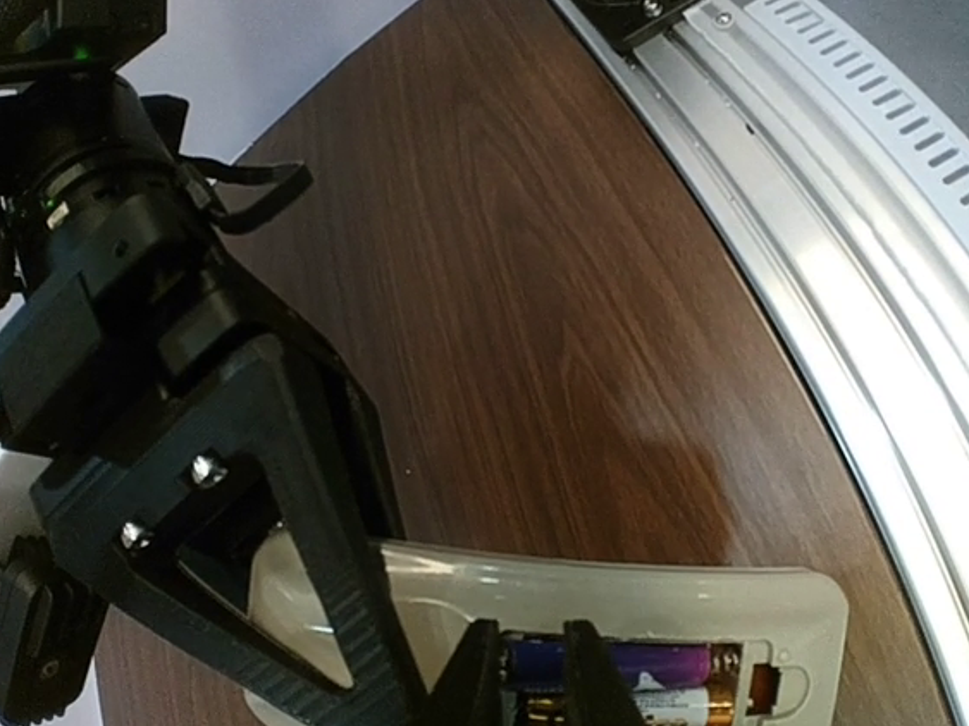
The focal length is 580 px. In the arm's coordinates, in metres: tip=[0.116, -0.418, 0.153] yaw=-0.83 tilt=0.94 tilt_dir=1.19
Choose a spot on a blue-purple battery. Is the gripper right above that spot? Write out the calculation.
Blue-purple battery: at (536, 663)
Spot straight below the gripper: (555, 639)
Offset right in the picture ≈ -0.004 m
Offset up in the picture ≈ -0.006 m
Picture right, in the arm's axes = (cos(yaw), sin(yaw)) = (cos(-0.83), sin(-0.83)) = (0.675, -0.738)
Picture up, in the arm's axes = (-sin(yaw), cos(yaw)) = (0.738, 0.675)
Move = offset right * picture right + offset up * picture up = -0.004 * (0.675, -0.738) + (-0.006) * (0.738, 0.675) = (-0.007, -0.001) m
Goal = tip + move = (0.116, -0.418) + (-0.007, -0.001) = (0.109, -0.419) m
Distance to move = sqrt((-0.007)^2 + (-0.001)^2) = 0.007 m
Lined up (within 0.02 m)? 0.007 < 0.02, so yes
